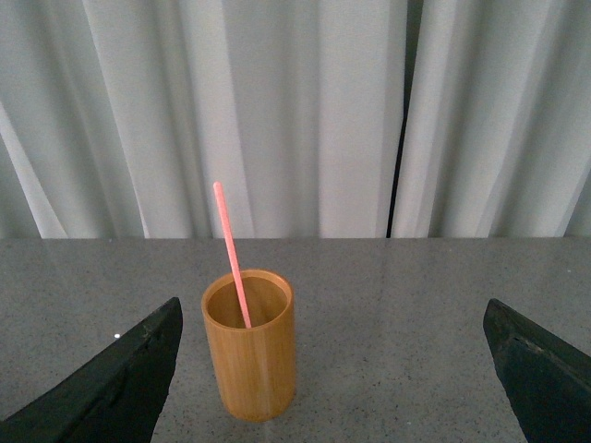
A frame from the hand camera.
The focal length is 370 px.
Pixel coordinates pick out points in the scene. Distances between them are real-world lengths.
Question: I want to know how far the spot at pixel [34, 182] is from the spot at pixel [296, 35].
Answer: 47.4 cm

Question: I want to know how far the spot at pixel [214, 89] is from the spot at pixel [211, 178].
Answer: 14.9 cm

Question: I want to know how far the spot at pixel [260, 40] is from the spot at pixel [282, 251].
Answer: 31.6 cm

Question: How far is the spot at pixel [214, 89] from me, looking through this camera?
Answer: It's 51.0 cm away.

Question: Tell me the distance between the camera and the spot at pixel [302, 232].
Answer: The spot at pixel [302, 232] sits about 67.8 cm away.

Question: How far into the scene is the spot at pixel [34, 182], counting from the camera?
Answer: 58.9 cm, roughly.

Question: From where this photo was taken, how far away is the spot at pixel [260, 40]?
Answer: Roughly 48.8 cm.

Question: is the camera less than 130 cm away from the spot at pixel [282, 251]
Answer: yes

